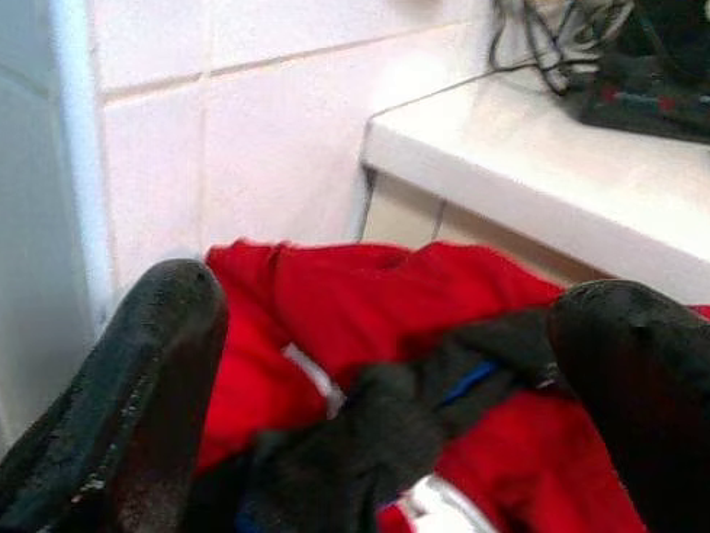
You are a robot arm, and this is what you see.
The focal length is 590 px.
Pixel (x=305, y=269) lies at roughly 26.4 cm from the camera.
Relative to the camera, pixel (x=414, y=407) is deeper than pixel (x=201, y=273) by 10.7 cm.
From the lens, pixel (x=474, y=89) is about 51.7 cm away.
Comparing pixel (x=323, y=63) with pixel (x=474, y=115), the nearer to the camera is pixel (x=323, y=63).
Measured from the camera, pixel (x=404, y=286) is 26.1 cm away.
